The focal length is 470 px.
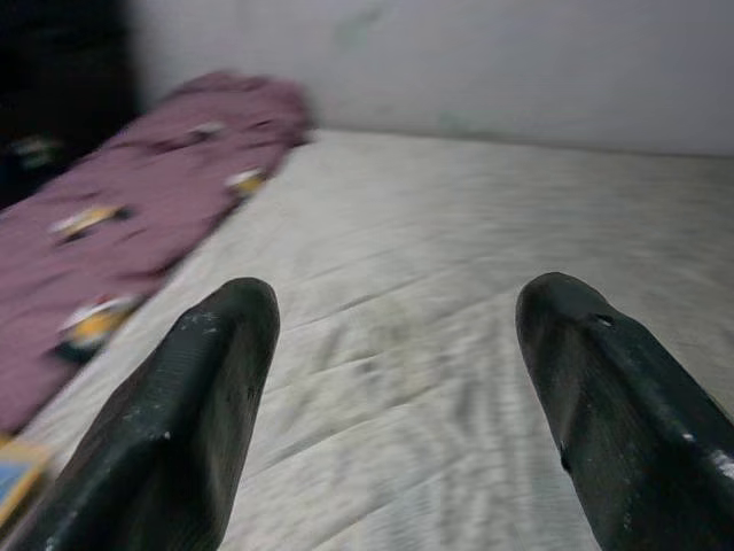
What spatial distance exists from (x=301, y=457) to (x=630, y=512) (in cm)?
46.5

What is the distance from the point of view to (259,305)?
9.0cm

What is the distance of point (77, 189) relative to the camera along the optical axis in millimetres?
962

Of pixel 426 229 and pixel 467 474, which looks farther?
pixel 426 229

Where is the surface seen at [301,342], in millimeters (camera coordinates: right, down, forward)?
(-95, 90, 635)

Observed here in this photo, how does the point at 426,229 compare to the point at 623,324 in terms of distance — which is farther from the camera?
the point at 426,229

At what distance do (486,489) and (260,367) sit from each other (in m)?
0.438

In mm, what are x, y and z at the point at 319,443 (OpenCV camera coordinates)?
(-56, 180, 504)

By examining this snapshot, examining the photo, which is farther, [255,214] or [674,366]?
[255,214]

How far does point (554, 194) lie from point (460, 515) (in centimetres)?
78.3

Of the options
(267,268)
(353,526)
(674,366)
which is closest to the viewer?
(674,366)

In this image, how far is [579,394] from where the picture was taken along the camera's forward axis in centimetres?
7.6

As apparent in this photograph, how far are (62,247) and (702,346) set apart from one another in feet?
3.332

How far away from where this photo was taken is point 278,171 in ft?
3.639

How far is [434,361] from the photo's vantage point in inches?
24.03

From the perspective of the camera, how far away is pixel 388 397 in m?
0.558

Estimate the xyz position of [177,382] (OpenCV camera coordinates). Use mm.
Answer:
(-26, 14, 62)

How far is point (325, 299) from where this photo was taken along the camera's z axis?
2.349ft

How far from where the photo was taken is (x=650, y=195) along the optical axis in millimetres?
1035

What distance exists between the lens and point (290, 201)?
38.64 inches

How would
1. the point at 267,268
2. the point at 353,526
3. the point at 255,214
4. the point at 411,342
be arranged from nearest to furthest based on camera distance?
the point at 353,526
the point at 411,342
the point at 267,268
the point at 255,214

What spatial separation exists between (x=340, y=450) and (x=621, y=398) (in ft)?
1.542

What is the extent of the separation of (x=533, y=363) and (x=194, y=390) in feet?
0.215
